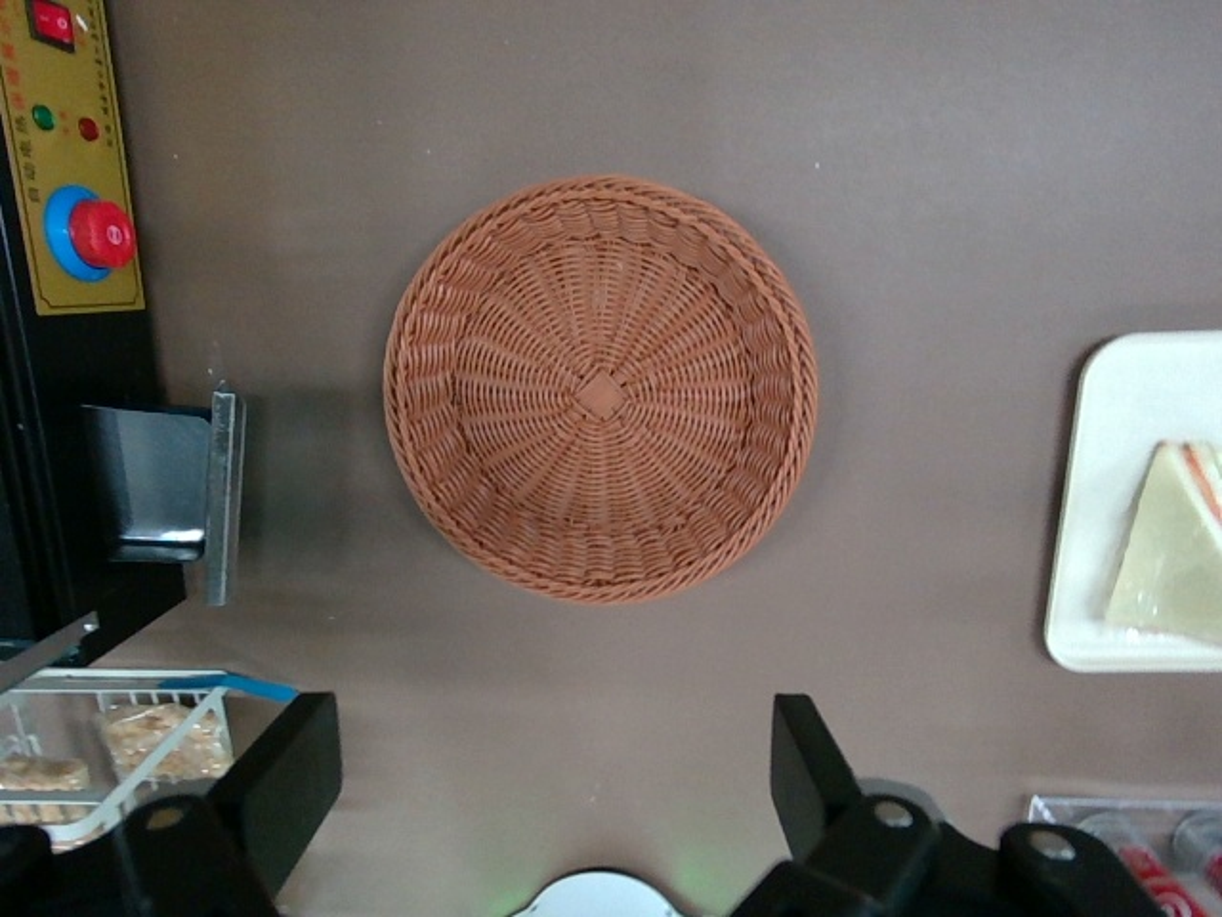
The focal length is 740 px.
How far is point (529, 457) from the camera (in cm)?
55.6
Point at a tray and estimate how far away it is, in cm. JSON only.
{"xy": [1152, 386], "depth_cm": 52.7}
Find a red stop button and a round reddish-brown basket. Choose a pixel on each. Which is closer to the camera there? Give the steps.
Red stop button: pixel (100, 228), depth ≈ 46.3 cm
Round reddish-brown basket: pixel (600, 381), depth ≈ 53.4 cm
Depths: 46.3 < 53.4
Closer to the camera: red stop button
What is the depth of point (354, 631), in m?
0.626
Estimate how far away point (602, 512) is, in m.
0.565
